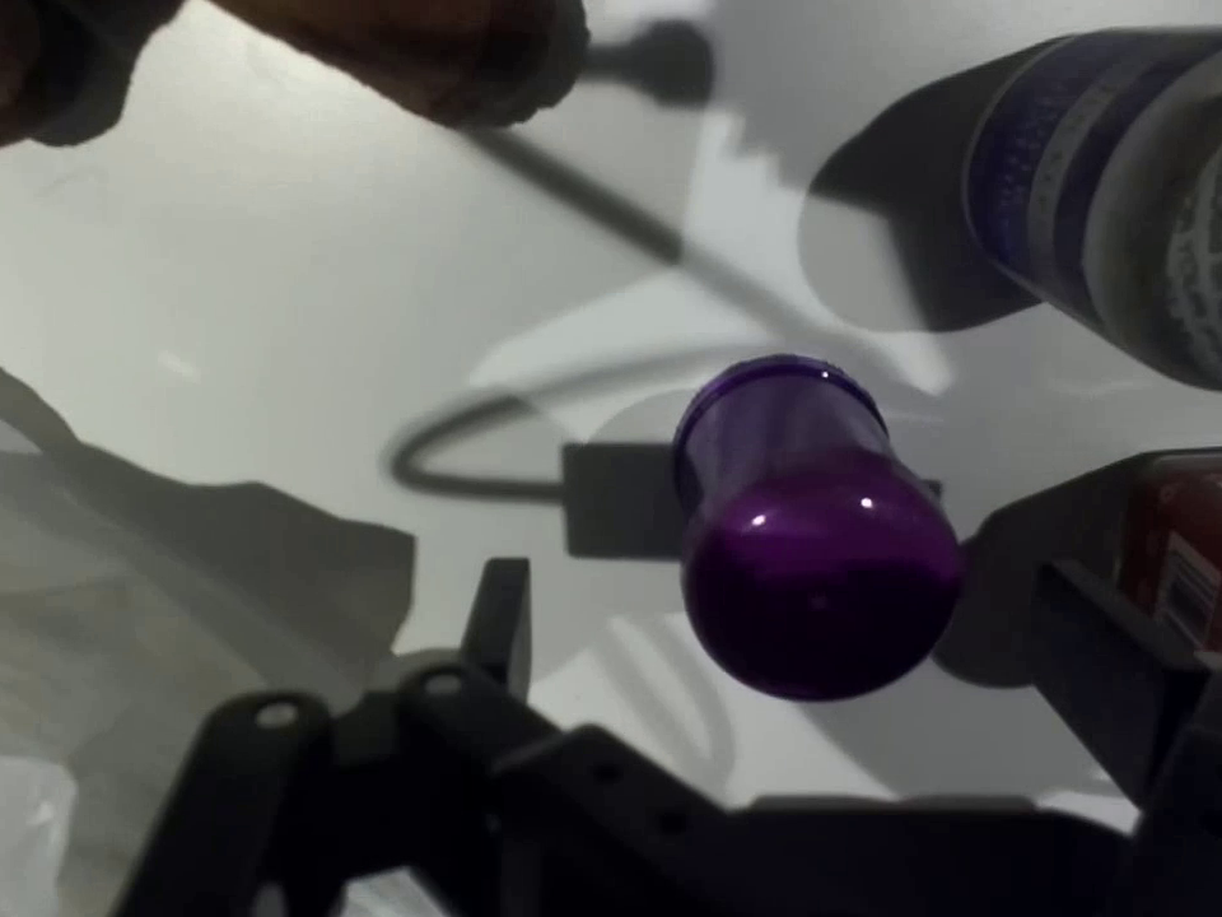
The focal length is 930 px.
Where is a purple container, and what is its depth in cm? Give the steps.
Pixel: (824, 562)
Edge pixels: (686, 608), (901, 465)
Span in pixels = √((901 - 686)² + (608 - 465)²) = 258 px
True span ≈ 3.9 cm
Distance from the camera = focal length · true span / span in pixels = 930 · 3.9 / 258 = 14.1 cm
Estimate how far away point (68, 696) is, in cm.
15.3
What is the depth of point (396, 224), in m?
0.187
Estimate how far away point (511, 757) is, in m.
0.095
